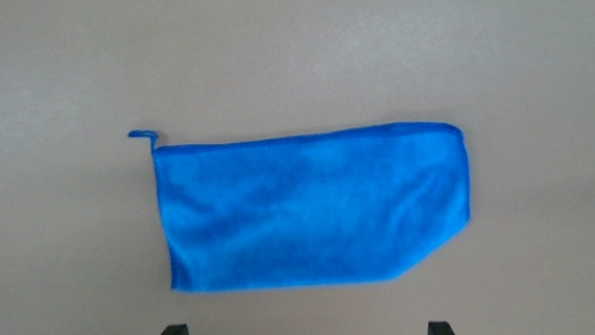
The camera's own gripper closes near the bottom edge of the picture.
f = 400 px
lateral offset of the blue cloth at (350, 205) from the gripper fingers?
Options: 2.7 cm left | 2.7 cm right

2.7 cm right

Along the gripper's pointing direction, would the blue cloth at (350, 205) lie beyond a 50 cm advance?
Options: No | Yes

No

